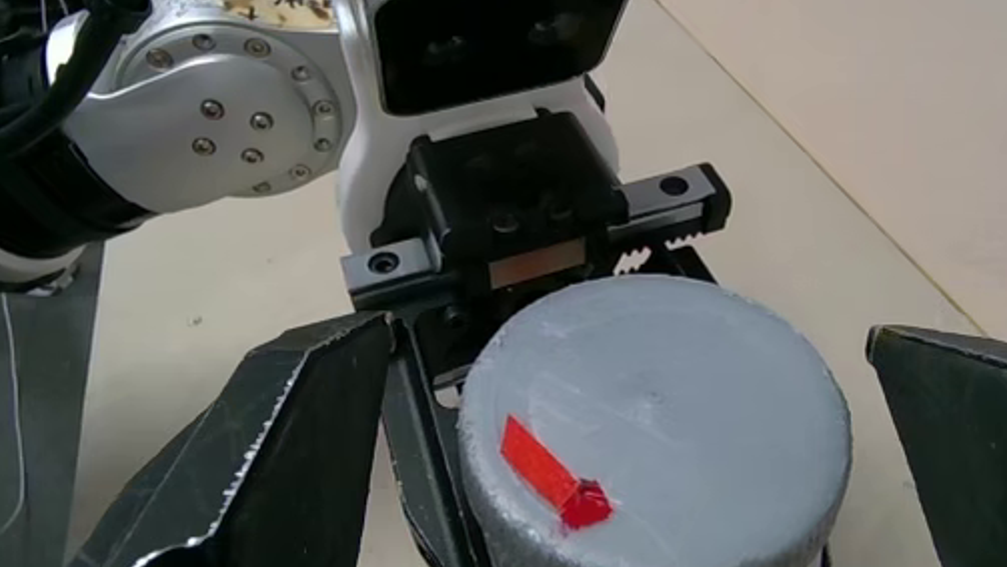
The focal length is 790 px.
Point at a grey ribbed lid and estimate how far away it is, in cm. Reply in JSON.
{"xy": [651, 447], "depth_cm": 9.3}
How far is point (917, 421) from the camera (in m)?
0.093
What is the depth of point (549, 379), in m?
0.100
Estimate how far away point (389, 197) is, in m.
0.165
